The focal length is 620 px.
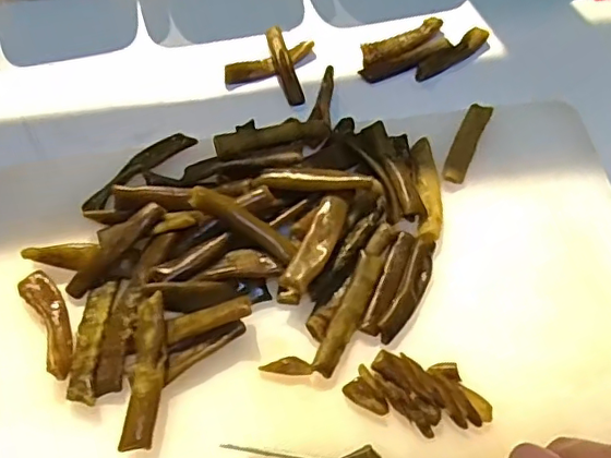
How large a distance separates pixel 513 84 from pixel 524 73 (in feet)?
0.063

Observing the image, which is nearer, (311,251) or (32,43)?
(311,251)

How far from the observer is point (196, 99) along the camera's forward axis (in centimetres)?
54.1

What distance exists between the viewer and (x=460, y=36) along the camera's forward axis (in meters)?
0.562

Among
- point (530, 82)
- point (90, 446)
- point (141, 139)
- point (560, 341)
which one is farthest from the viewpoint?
point (530, 82)

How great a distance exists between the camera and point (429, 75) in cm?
55.0

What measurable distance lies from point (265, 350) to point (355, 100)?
240 millimetres

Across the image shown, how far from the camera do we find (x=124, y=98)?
21.28 inches

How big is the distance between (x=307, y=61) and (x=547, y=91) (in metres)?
0.241

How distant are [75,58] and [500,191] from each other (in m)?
0.388

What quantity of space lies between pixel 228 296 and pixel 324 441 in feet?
0.364

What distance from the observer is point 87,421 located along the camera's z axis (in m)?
0.384

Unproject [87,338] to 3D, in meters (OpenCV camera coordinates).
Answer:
(-0.140, 0.071, 0.401)

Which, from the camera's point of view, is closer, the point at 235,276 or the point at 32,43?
the point at 235,276

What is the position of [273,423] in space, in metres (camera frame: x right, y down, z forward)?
(-0.020, 0.120, 0.385)

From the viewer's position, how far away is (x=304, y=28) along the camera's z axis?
0.576 m

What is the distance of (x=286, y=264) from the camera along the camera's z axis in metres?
0.419

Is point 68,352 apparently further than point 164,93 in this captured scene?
No

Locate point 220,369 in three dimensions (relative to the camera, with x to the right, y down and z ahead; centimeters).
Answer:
(-5.4, 9.0, 39.8)

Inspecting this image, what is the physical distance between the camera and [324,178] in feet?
1.448

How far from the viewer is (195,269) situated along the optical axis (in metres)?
0.414

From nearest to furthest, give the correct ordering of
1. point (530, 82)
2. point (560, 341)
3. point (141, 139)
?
point (560, 341)
point (141, 139)
point (530, 82)

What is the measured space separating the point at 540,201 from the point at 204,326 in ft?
0.893
